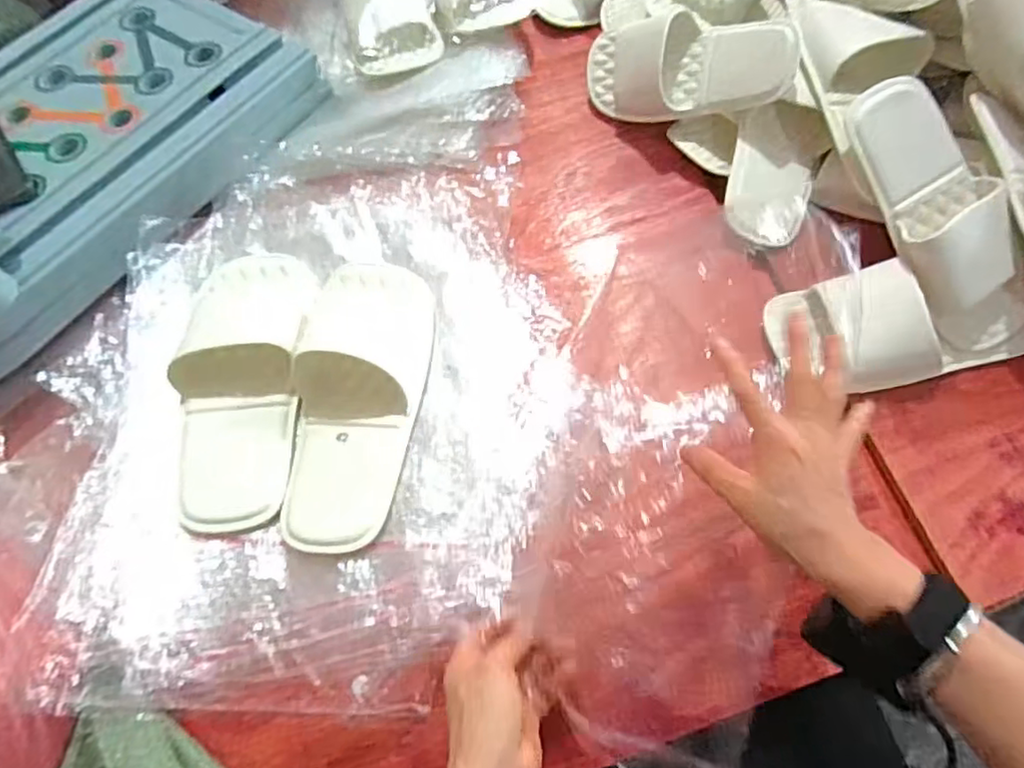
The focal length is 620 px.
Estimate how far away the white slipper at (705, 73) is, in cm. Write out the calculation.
Opposite edges: (587, 78), (798, 47)
Real size parallel to the image plane ≈ 21.0 cm
Size in the image = sqrt((798 - 587)^2 + (78 - 47)^2) = 213 px
Depth = focal length * real size / size in the image = 620 * 21.0 / 213 = 61.1 cm
